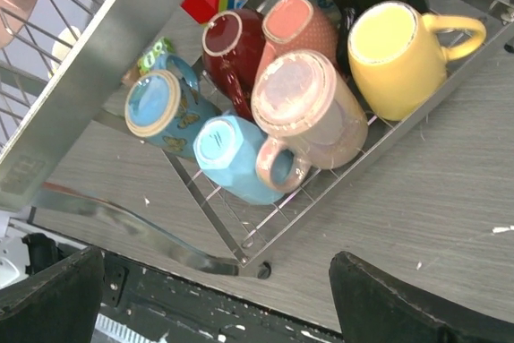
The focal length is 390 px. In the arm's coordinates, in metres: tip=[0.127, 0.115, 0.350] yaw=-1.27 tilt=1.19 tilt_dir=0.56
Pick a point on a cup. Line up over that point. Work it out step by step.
Cup: at (308, 113)
Going straight down, the gripper lands at: (386, 288)
Error right in the image: about -0.019 m
Error up in the image: about 0.144 m
Image right, in the arm's axes = (cos(yaw), sin(yaw)) = (cos(-1.27), sin(-1.27)) = (0.296, -0.955)
Image up, in the arm's axes = (-sin(yaw), cos(yaw)) = (0.955, 0.296)
Move = error right * image right + error up * image up = -0.019 * (0.296, -0.955) + 0.144 * (0.955, 0.296) = (0.132, 0.061) m
Target = tip + move = (0.127, 0.115) + (0.132, 0.061) = (0.259, 0.176) m
Length of the move = sqrt(0.132^2 + 0.061^2) = 0.145 m
Lined up already (within 0.02 m)? 0.145 >= 0.02, so no
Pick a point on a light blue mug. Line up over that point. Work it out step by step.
Light blue mug: at (229, 141)
Going straight down, the gripper lands at: (386, 288)
Error right in the image: about -0.106 m
Error up in the image: about 0.142 m
Image right, in the arm's axes = (cos(yaw), sin(yaw)) = (cos(-1.27), sin(-1.27)) = (0.296, -0.955)
Image up, in the arm's axes = (-sin(yaw), cos(yaw)) = (0.955, 0.296)
Move = error right * image right + error up * image up = -0.106 * (0.296, -0.955) + 0.142 * (0.955, 0.296) = (0.104, 0.143) m
Target = tip + move = (0.127, 0.115) + (0.104, 0.143) = (0.231, 0.258) m
Length of the move = sqrt(0.104^2 + 0.143^2) = 0.177 m
Lined up already (within 0.02 m)? 0.177 >= 0.02, so no
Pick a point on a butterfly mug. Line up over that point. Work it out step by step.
Butterfly mug: at (168, 110)
Going straight down, the gripper lands at: (386, 288)
Error right in the image: about -0.182 m
Error up in the image: about 0.196 m
Image right, in the arm's axes = (cos(yaw), sin(yaw)) = (cos(-1.27), sin(-1.27)) = (0.296, -0.955)
Image up, in the arm's axes = (-sin(yaw), cos(yaw)) = (0.955, 0.296)
Move = error right * image right + error up * image up = -0.182 * (0.296, -0.955) + 0.196 * (0.955, 0.296) = (0.133, 0.232) m
Target = tip + move = (0.127, 0.115) + (0.133, 0.232) = (0.260, 0.347) m
Length of the move = sqrt(0.133^2 + 0.232^2) = 0.267 m
Lined up already (within 0.02 m)? 0.267 >= 0.02, so no
